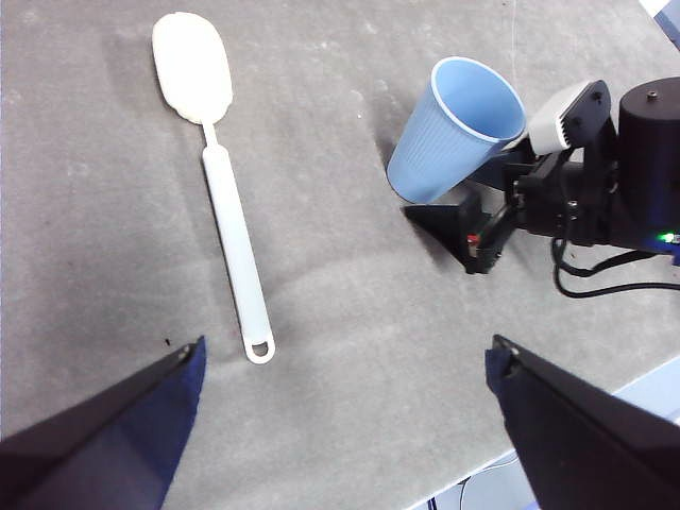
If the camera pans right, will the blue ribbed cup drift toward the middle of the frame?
yes
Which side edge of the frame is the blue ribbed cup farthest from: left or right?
left
